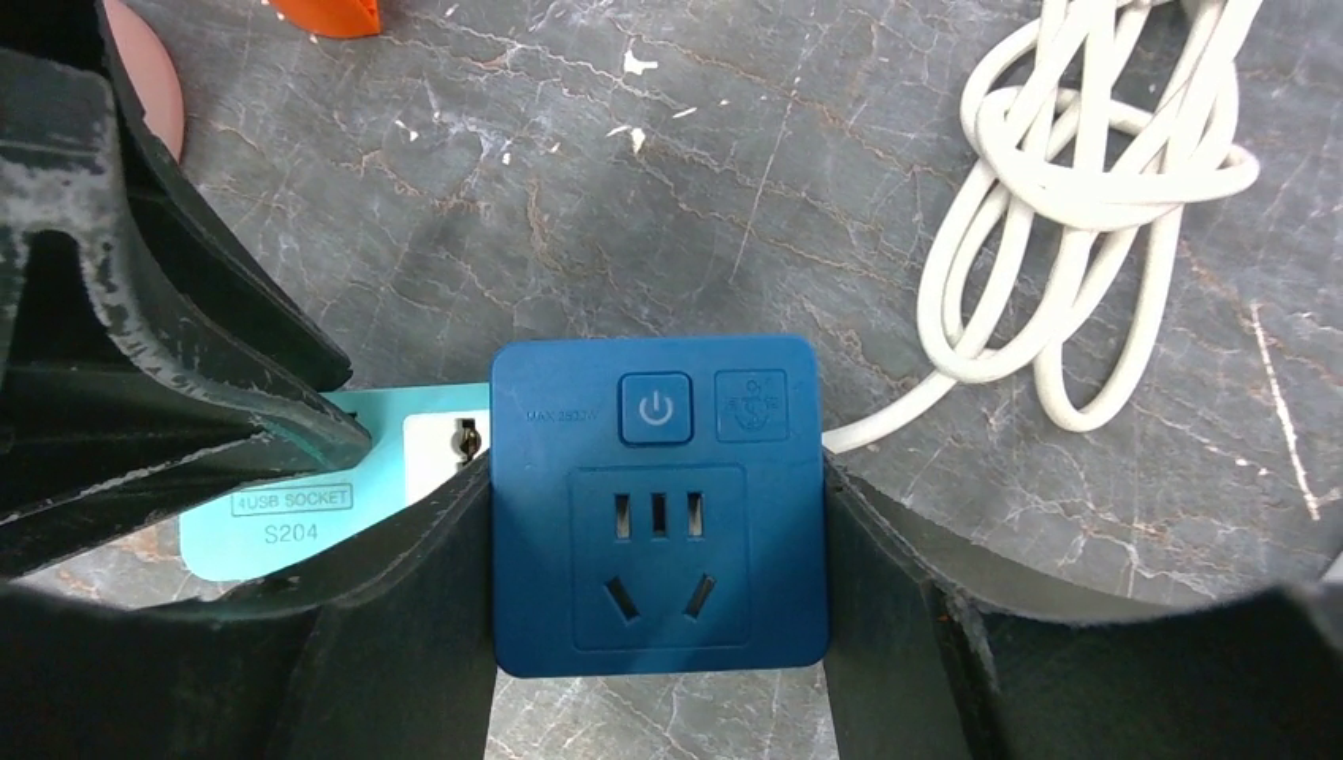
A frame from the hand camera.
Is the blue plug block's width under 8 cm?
yep
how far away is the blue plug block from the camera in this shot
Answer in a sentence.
Looking through the camera, the blue plug block is about 12.0 cm away.
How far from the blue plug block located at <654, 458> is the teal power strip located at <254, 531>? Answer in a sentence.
The segment joining the teal power strip located at <254, 531> and the blue plug block located at <654, 458> has a length of 12.4 cm.
